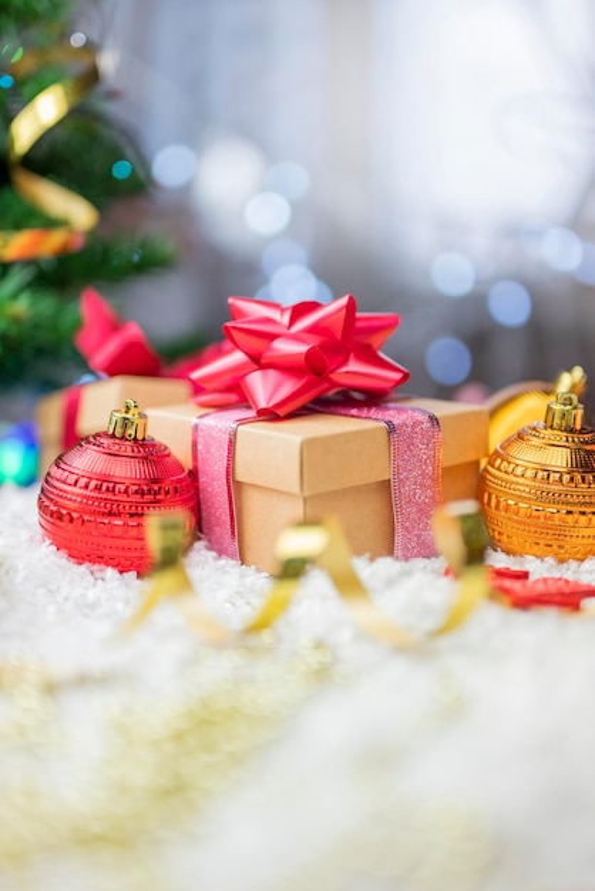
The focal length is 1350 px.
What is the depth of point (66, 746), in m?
0.41
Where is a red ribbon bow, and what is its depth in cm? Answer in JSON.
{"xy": [299, 355], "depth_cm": 53.8}
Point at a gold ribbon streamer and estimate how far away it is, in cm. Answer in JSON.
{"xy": [328, 558], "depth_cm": 44.4}
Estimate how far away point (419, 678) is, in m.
0.43
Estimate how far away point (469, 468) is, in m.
0.57
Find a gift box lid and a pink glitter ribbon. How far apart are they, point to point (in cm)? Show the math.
Gift box lid: at (323, 444), depth ≈ 50.8 cm
Pink glitter ribbon: at (403, 471), depth ≈ 53.6 cm
Difference in the image plane ≈ 3.4 cm
Depth difference = 53.6 - 50.8 = 2.8 cm
Distance = sqrt(difference in the image plane^2 + depth difference^2) = sqrt(3.4^2 + 2.8^2) = 4.4 cm
